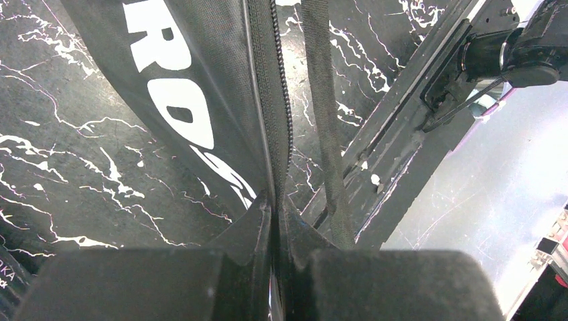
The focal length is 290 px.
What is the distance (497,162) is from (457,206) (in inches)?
4.30

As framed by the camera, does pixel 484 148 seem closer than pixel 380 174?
No

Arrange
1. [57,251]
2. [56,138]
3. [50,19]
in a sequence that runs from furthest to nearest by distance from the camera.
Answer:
[57,251] > [56,138] > [50,19]

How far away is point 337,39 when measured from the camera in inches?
13.54

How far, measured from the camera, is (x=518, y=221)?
56.9 centimetres

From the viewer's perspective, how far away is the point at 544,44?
0.30m

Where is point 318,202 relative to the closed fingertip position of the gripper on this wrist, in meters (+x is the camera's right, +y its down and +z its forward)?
(0.056, 0.035, 0.239)

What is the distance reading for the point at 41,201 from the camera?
27.3cm

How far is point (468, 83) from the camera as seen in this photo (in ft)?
1.39

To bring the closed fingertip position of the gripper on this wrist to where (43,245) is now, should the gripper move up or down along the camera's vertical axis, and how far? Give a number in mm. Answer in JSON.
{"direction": "down", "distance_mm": 63}

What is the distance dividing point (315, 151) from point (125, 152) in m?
0.21

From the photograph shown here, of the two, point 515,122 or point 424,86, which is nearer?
point 424,86

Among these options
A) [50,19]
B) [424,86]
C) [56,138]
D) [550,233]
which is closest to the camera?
[50,19]

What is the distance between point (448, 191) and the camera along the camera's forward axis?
0.47 metres

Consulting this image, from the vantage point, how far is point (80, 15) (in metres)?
0.24

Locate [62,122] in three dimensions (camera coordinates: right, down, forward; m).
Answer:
(-0.199, -0.038, 0.265)

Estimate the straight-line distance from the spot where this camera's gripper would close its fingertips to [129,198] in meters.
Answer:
0.22

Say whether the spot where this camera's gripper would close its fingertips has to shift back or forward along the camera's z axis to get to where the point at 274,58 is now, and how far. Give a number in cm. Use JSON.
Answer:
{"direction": "back", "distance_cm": 3.5}

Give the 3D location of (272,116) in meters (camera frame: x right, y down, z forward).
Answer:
(-0.003, -0.019, 0.118)

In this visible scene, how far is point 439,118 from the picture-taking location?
1.386 ft

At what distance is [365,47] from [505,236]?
0.49m

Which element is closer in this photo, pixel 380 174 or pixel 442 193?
pixel 380 174

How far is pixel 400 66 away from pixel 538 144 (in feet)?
1.20

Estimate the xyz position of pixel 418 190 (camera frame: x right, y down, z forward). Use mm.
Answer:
(218, 41, 448)

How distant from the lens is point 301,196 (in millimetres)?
375

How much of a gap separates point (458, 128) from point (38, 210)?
21.54 inches

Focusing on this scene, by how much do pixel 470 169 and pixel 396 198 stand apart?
0.515 feet
